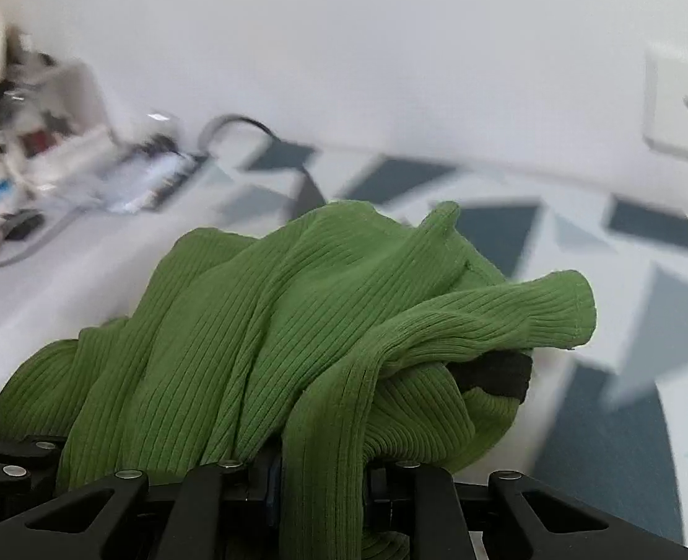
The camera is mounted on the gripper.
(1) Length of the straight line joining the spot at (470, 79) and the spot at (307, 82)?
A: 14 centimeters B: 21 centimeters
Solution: B
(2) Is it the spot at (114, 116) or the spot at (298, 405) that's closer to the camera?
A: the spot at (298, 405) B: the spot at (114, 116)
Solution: A
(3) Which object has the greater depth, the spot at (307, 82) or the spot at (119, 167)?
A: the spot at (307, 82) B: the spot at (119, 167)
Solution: B
